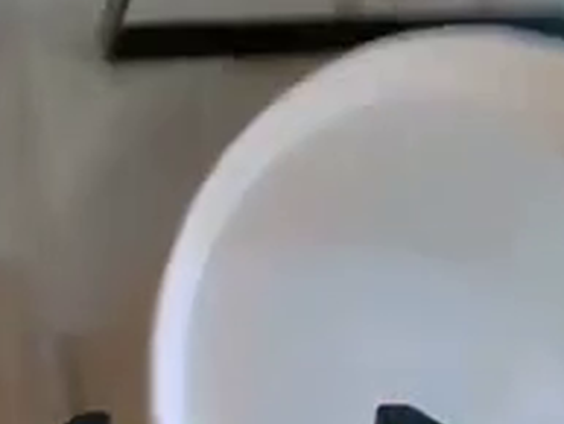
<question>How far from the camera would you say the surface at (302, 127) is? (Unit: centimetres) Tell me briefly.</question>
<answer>Along the camera's viewing axis, the surface at (302, 127) is 27.3 cm out.</answer>
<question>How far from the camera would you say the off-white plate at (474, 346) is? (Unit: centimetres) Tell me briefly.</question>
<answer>Along the camera's viewing axis, the off-white plate at (474, 346) is 28.2 cm out.</answer>
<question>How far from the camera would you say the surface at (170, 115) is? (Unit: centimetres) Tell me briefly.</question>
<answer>Along the camera's viewing axis, the surface at (170, 115) is 26.6 cm out.</answer>
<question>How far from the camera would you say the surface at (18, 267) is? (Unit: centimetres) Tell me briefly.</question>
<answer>Along the camera's viewing axis, the surface at (18, 267) is 24.6 cm out.</answer>
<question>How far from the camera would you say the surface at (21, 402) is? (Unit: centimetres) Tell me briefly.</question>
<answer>Along the camera's viewing axis, the surface at (21, 402) is 24.1 cm out.</answer>
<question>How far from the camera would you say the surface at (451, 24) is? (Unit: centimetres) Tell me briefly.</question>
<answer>Along the camera's viewing axis, the surface at (451, 24) is 29.7 cm out.</answer>
